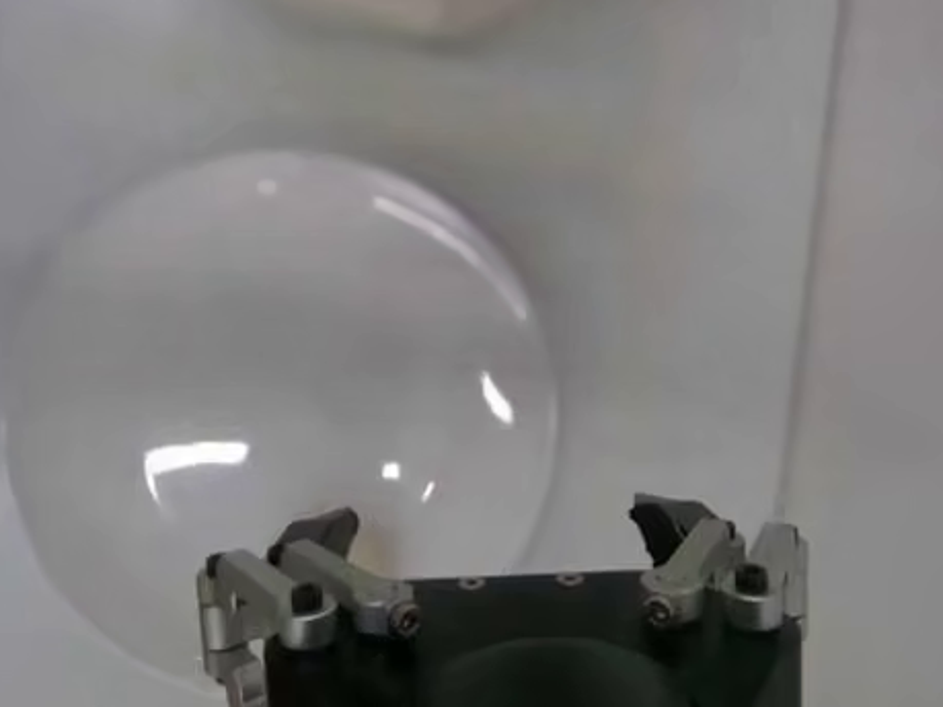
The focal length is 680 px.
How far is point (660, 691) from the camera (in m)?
0.124
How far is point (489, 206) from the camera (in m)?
0.430
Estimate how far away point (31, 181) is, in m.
0.365
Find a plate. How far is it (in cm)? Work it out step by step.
Pixel: (282, 403)
Edge pixels: (10, 470), (535, 311)
Span in pixels = √((535 − 10)² + (470 − 311)²) = 549 px
Actual span ≈ 31.0 cm
Distance = focal length × actual span ÷ span in pixels = 680 × 31.0 ÷ 549 = 38.4 cm
